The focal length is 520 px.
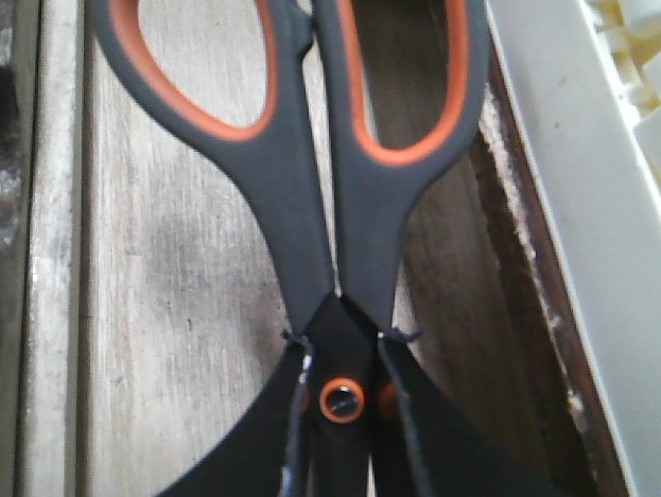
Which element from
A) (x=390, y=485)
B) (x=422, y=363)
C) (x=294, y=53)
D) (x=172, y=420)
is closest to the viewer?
(x=390, y=485)

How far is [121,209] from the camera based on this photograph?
18.6cm

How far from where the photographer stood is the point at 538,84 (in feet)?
0.440

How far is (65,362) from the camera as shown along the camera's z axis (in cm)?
13.0

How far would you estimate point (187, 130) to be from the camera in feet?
0.340

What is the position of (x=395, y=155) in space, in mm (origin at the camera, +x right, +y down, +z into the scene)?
(14, -20, 111)

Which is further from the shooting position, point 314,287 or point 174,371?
point 174,371

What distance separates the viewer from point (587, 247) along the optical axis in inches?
4.82

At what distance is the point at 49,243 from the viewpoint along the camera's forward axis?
0.136 m

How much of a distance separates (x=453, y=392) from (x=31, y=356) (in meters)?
0.149

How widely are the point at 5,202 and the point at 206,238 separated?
7.8 centimetres

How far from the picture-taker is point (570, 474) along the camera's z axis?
11.8 cm

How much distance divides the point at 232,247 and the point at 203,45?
9.6cm

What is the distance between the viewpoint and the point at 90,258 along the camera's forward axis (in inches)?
6.91

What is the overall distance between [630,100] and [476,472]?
92 mm

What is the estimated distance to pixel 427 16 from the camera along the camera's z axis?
288 millimetres

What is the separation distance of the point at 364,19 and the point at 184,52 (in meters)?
0.099

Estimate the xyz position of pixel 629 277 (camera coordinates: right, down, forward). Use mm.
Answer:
(65, 6, 114)

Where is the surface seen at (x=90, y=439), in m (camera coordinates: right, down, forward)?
(-0.071, 0.056, 0.156)

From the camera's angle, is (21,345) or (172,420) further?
(172,420)

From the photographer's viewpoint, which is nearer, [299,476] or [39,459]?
[299,476]

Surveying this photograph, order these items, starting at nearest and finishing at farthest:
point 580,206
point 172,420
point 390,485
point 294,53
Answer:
1. point 390,485
2. point 294,53
3. point 580,206
4. point 172,420
